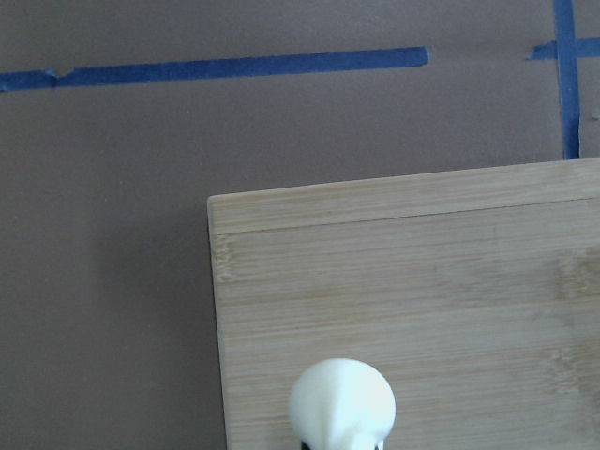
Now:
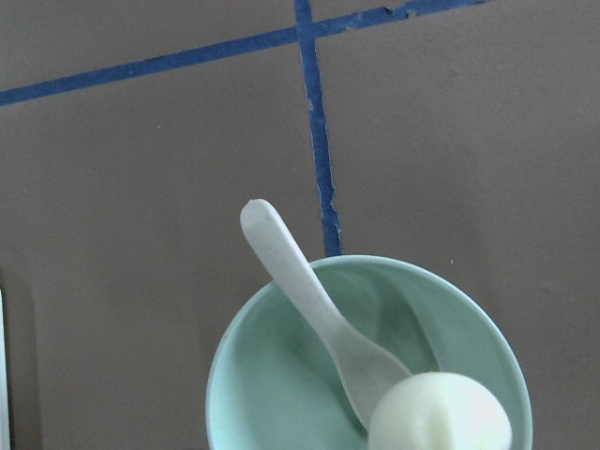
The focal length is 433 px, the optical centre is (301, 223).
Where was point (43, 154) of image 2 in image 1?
out of view
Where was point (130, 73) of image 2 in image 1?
out of view
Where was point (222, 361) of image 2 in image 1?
out of view
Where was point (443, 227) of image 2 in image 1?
out of view
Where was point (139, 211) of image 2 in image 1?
out of view
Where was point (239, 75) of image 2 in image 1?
out of view
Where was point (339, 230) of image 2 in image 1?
out of view
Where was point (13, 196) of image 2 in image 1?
out of view
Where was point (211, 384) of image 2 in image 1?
out of view
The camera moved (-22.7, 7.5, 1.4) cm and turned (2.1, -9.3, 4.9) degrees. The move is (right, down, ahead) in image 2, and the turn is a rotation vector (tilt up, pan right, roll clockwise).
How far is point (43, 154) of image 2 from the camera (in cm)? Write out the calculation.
Match in image 1: out of view, so can't triangulate
Depth by eye ≈ 28.5 cm
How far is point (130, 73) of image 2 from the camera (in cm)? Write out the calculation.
Match in image 1: out of view, so can't triangulate
Depth by eye ≈ 27.8 cm
